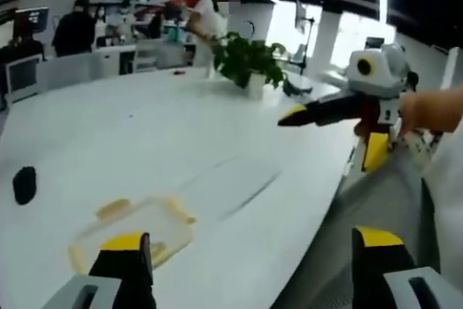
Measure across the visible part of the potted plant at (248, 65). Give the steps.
Real size ≈ 32.1 cm
Endpoints: (215, 57), (283, 74)
Size in pixels = √((283 - 215)² + (74 - 57)²) = 70 px
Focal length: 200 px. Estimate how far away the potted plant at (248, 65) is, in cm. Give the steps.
Distance = focal length · real size / size in pixels = 200 · 32.1 / 70 = 91.7 cm
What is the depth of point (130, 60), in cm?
233.3
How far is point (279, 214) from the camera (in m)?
0.340
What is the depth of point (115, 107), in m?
0.585
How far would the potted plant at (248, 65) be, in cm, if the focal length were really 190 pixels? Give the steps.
Distance = focal length · real size / size in pixels = 190 · 32.1 / 70 = 87.1 cm
